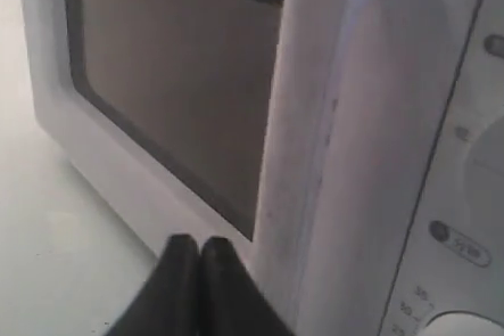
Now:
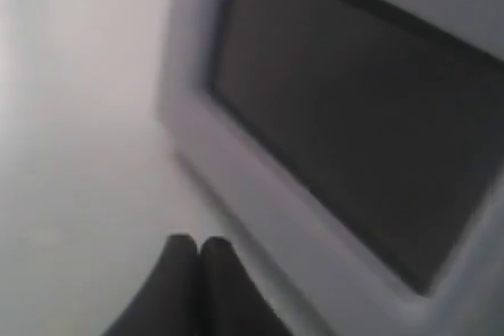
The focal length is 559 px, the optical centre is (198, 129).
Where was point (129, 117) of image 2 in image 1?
[18, 129]
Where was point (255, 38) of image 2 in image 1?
[96, 20]
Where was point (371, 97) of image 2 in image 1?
[183, 54]
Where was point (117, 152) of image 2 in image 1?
[2, 163]
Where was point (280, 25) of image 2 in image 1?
[109, 2]
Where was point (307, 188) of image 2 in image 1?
[160, 162]
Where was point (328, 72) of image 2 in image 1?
[150, 38]
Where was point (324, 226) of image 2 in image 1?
[176, 196]
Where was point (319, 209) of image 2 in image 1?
[171, 180]
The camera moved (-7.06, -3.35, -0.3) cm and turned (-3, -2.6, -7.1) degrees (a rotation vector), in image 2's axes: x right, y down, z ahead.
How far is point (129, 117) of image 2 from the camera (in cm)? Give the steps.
In image 1: (18, 129)
Lens distortion: small
With the camera's turn undone = (18, 129) rotated by (3, 2.6, 7.1) degrees = (48, 80)
Disparity in x = 48 − 129 = -81 px
Pixels from centre = 48 − 198 = -150 px
Depth = (focal length × move right − pixels from centre × move ahead) / disparity = (559 × (-7.06) − (-150) × (-0.3)) / (-81) = (-3946.54 − 45) / (-81) = -3991.54 / (-81) = 49.3 cm
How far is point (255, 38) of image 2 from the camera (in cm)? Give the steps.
In image 1: (96, 20)
Lens distortion: small
With the camera's turn undone = (96, 20) rotated by (3, 2.6, 7.1) degrees = (137, -20)
Disparity in x = 137 − 255 = -118 px
Pixels from centre = 137 − 198 = -61 px
Depth = (focal length × move right − pixels from centre × move ahead) / disparity = (559 × (-7.06) − (-61) × (-0.3)) / (-118) = (-3946.54 − 18.3) / (-118) = -3964.84 / (-118) = 33.6 cm
